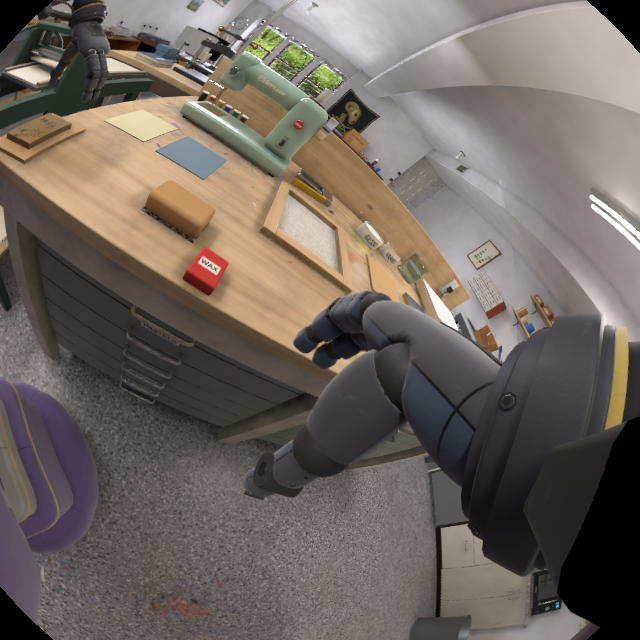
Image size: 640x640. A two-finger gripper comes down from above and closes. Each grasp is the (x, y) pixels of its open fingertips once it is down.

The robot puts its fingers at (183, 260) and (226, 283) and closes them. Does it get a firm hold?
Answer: Yes

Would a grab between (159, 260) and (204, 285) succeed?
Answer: No

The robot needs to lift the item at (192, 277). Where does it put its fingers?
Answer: [[185, 260], [224, 286]]

